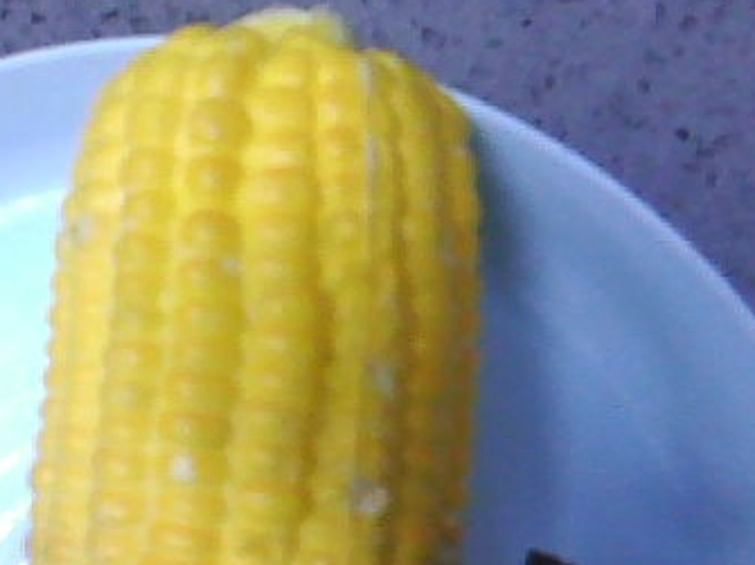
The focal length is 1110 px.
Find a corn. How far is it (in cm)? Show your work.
Pixel: (255, 449)
Endpoints: (37, 466), (462, 500)
Size in pixels = sqrt((462 - 37)**2 + (500 - 466)**2) = 426 px
Physical size ~ 4.6 cm
Distance from the camera = focal length * physical size / size in pixels = 1110 * 4.6 / 426 = 12.0 cm
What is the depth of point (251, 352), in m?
0.113
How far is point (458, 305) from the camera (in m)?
0.123
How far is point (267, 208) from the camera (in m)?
0.117
